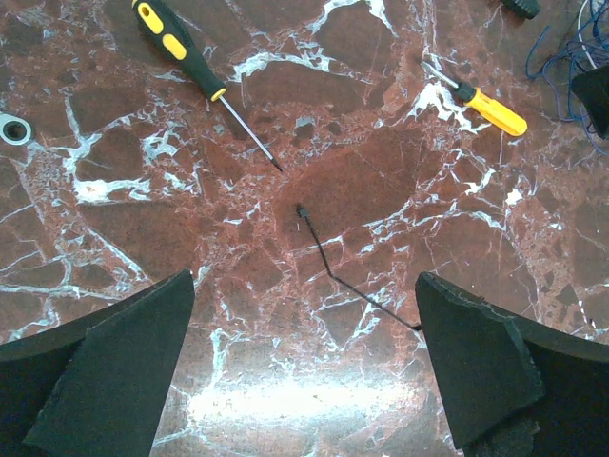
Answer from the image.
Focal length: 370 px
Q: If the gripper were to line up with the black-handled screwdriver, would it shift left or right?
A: Left
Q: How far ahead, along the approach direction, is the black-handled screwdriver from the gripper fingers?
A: 0.194 metres
